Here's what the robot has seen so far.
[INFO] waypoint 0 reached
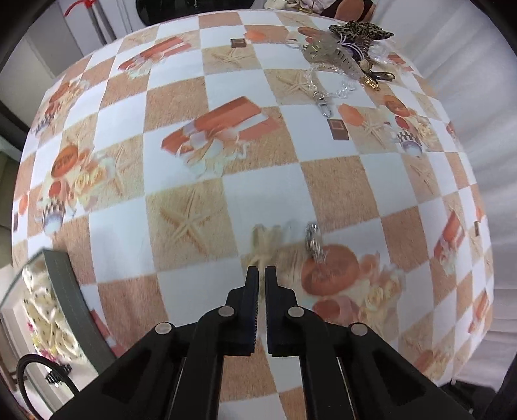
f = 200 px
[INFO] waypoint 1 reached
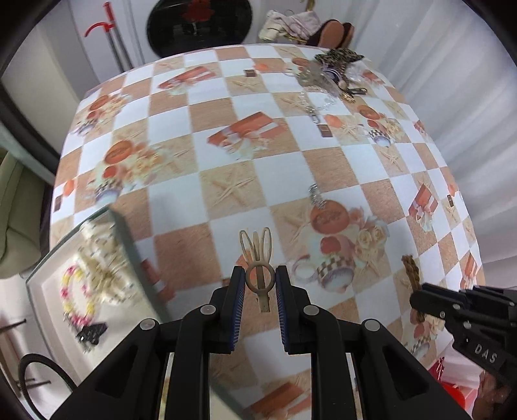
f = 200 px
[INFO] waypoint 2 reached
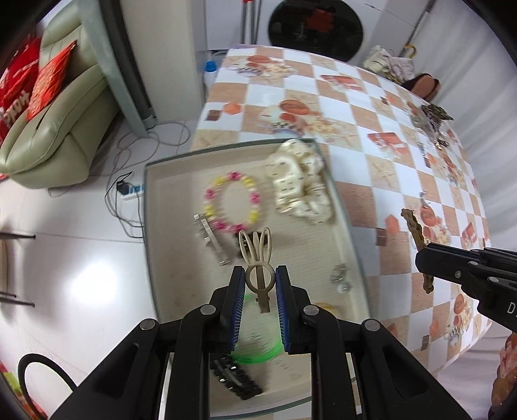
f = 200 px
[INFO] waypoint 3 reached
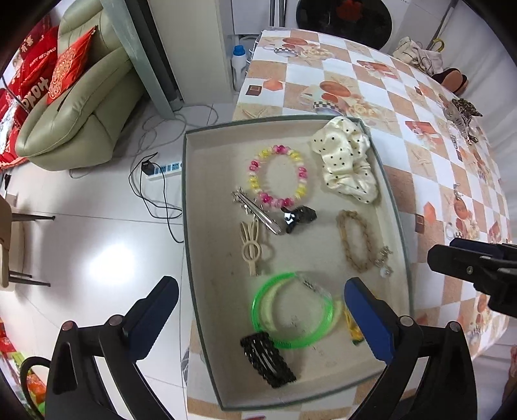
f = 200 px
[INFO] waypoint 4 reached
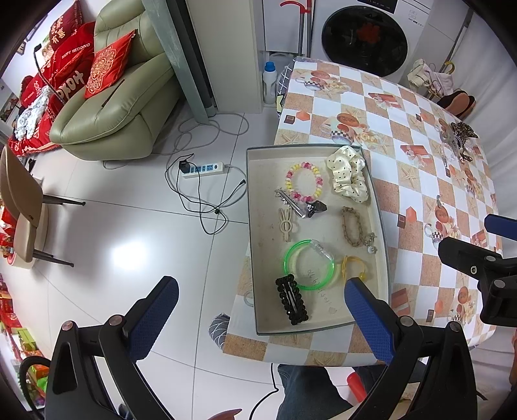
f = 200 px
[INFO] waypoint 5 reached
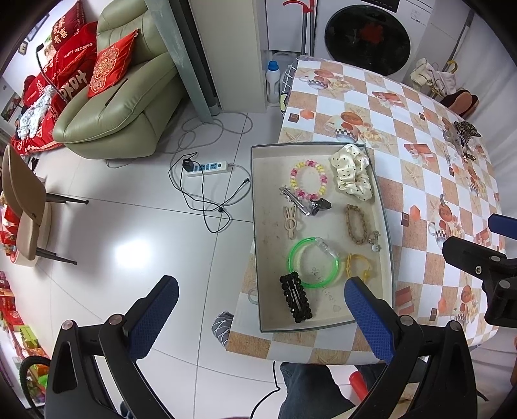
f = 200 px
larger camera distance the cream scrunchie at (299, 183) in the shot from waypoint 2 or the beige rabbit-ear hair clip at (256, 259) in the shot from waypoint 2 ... The cream scrunchie
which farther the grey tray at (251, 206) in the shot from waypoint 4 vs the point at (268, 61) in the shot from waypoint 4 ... The point at (268, 61) in the shot from waypoint 4
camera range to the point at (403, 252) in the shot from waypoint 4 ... 30 centimeters
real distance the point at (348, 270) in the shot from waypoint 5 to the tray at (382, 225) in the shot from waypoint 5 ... 9 centimeters
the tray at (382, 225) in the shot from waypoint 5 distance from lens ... 28 centimeters
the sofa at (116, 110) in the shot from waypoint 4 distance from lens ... 54 centimeters
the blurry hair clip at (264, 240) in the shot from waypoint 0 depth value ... 15 centimeters
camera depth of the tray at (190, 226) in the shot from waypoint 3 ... 18 centimeters
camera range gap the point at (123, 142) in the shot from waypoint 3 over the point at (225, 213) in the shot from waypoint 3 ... 68 centimeters
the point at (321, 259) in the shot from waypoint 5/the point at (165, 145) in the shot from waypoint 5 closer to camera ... The point at (321, 259) in the shot from waypoint 5
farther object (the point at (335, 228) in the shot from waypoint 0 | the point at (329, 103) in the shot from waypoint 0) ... The point at (329, 103) in the shot from waypoint 0
